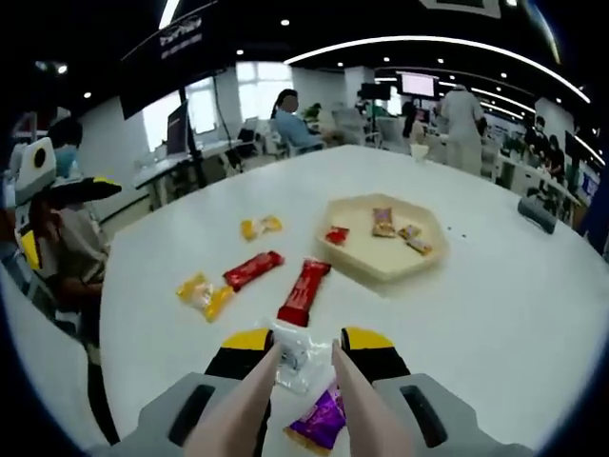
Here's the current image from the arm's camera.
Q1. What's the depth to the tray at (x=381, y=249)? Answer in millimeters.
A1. Roughly 288 millimeters.

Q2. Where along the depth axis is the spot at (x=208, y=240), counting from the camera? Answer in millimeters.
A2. Roughly 351 millimeters.

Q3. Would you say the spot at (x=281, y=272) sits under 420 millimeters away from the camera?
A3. Yes.

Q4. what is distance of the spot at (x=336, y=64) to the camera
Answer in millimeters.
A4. Roughly 4469 millimeters.

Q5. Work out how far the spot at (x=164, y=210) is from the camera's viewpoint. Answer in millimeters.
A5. Roughly 508 millimeters.

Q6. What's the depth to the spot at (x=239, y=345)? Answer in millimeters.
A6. Roughly 78 millimeters.

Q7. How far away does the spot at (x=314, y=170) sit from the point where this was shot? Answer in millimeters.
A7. Roughly 647 millimeters.

